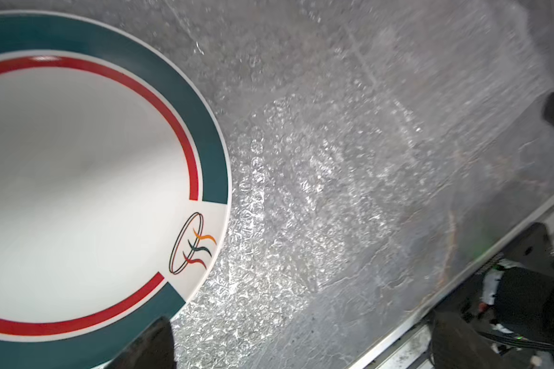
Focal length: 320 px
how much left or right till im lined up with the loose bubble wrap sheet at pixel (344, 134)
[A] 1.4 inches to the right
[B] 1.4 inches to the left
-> [A]
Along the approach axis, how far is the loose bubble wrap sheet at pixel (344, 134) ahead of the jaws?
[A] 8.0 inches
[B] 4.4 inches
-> [A]
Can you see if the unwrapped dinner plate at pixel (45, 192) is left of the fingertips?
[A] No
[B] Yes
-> [B]
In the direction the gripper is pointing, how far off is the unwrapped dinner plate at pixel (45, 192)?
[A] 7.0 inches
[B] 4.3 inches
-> [B]
